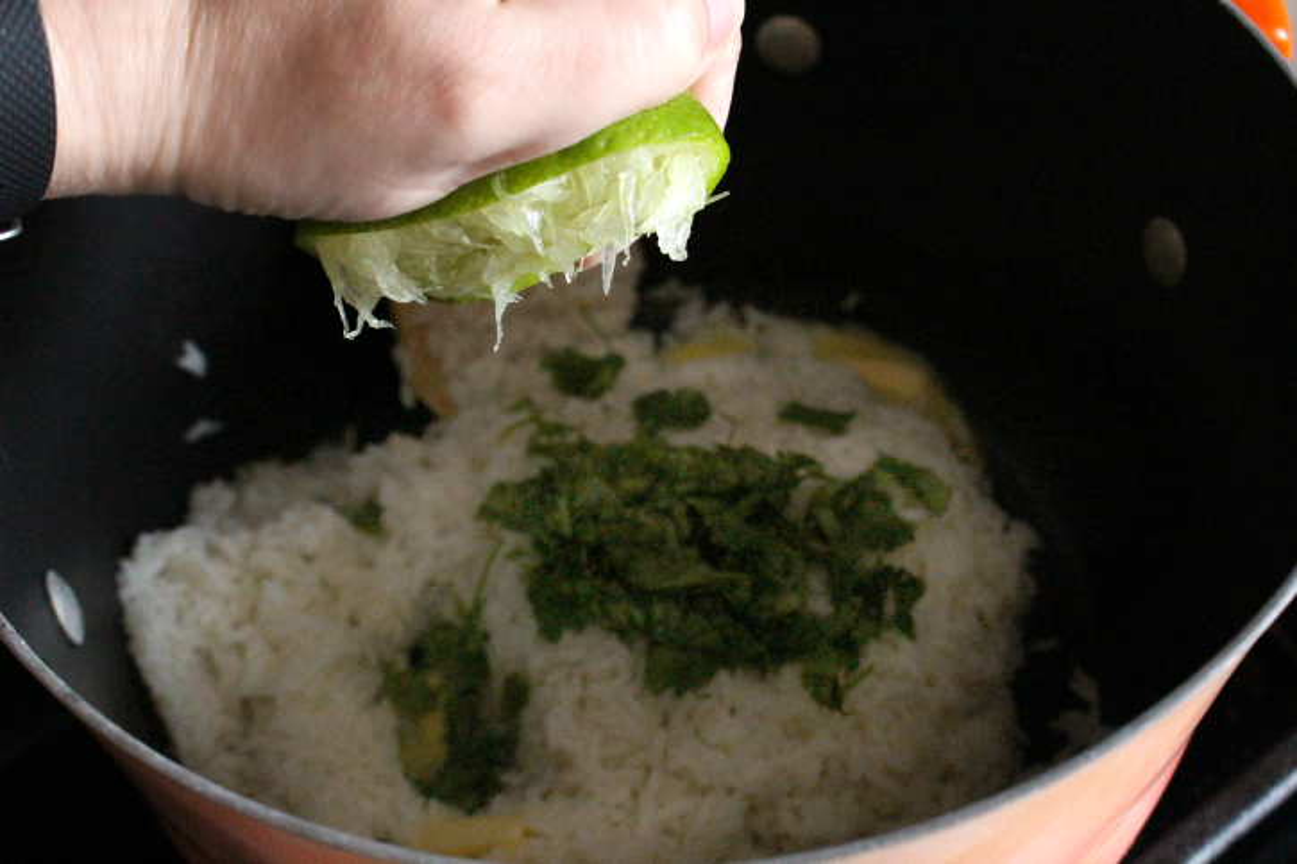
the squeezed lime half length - 56 mm
